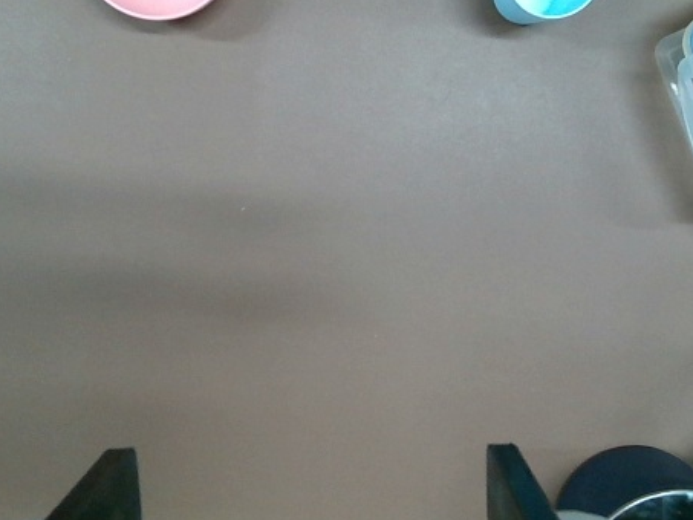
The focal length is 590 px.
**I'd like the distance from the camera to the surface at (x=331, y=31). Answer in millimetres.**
522

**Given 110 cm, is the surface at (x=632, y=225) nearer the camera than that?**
yes

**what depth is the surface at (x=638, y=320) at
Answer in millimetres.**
577

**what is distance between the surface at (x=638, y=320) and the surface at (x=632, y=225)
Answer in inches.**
3.7

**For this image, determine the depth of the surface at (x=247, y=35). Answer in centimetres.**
52.2

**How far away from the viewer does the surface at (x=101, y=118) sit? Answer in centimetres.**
53.8

